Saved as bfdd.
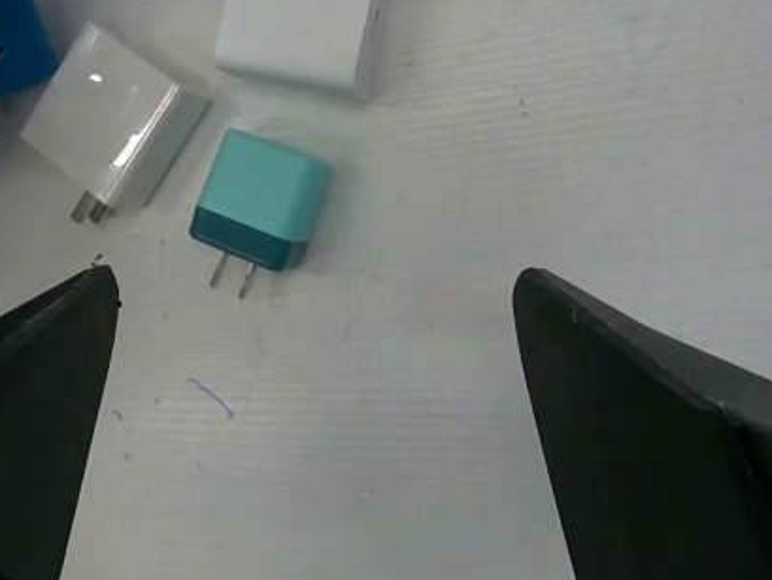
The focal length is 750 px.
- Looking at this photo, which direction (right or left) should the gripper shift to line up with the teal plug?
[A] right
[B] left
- [B] left
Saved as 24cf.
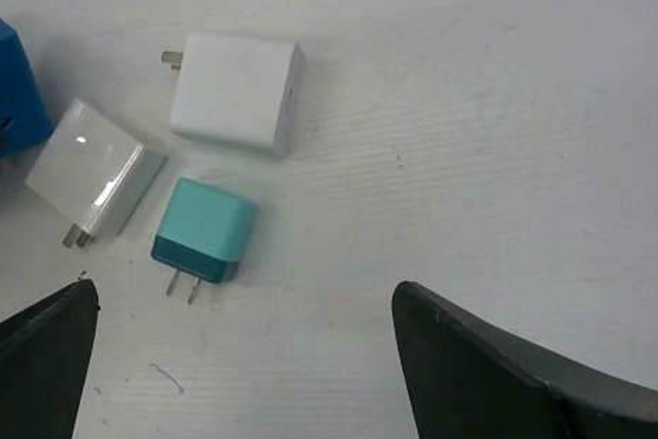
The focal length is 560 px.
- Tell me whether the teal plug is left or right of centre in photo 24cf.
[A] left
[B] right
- [A] left
